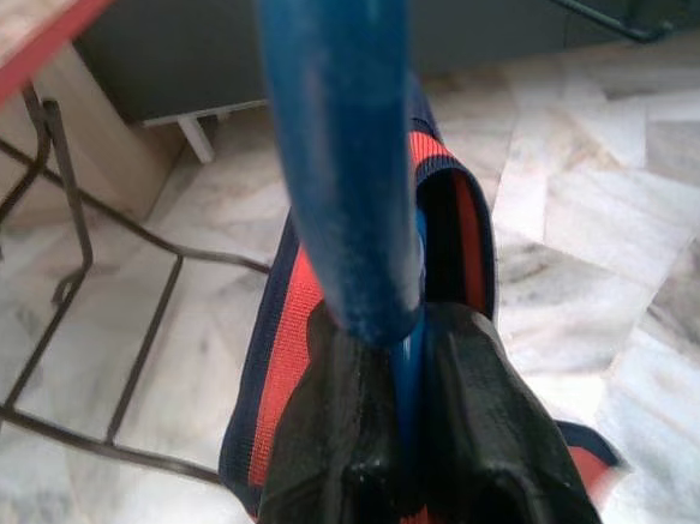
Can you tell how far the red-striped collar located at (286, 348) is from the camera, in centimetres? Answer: ~10.3 centimetres
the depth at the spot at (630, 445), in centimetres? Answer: ~75.1 centimetres
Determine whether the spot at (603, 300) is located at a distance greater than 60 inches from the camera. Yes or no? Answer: no
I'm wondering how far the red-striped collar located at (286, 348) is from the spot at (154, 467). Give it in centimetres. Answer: ~81.3 centimetres
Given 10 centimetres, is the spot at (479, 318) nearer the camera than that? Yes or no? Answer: yes
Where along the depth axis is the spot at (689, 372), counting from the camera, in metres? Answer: ~0.803 metres
